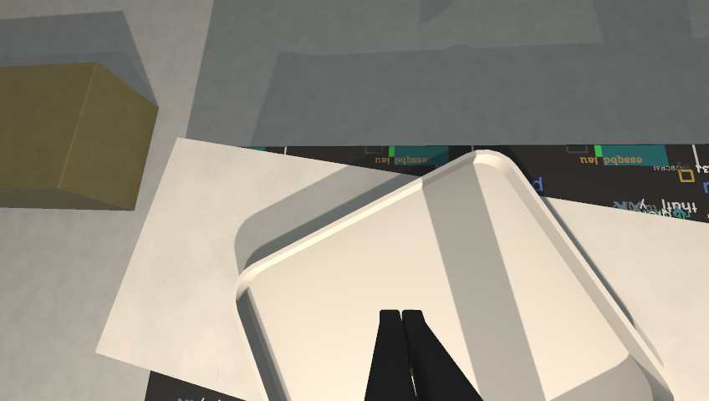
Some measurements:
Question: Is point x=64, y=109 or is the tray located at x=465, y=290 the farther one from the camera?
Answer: point x=64, y=109

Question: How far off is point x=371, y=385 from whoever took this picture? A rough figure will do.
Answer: about 7 cm

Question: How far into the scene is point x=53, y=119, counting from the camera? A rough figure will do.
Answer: about 111 cm

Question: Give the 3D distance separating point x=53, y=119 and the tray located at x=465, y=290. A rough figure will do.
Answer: about 145 cm

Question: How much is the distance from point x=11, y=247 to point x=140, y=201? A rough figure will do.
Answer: about 60 cm

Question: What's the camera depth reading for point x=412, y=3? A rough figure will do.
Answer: about 143 cm

